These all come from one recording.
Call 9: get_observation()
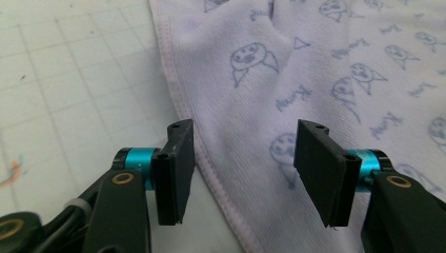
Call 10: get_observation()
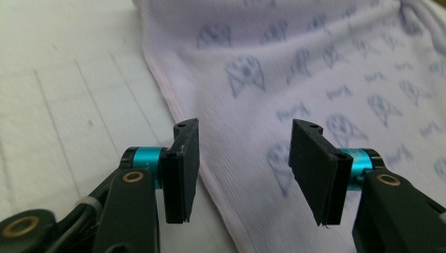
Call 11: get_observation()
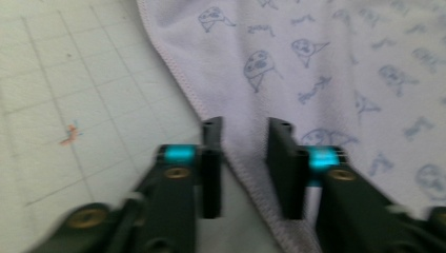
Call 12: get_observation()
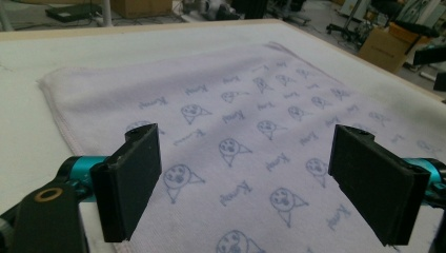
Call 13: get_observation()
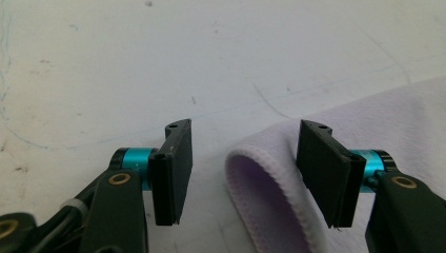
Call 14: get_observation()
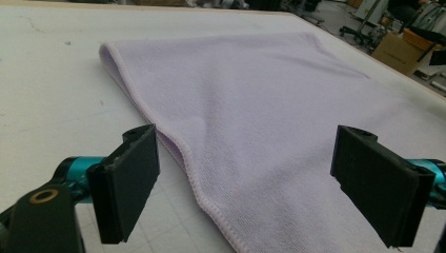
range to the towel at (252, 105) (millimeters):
235
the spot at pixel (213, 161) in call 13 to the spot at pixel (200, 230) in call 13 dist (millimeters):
31
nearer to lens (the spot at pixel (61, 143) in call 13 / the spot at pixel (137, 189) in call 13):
spot at pixel (137, 189) in call 13
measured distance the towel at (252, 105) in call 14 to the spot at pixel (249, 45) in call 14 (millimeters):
156
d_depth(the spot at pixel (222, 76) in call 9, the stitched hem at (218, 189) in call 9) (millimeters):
24
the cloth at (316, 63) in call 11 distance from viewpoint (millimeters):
157
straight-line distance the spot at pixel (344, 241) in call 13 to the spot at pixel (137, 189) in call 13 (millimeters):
85
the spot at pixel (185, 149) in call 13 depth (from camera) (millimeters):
84
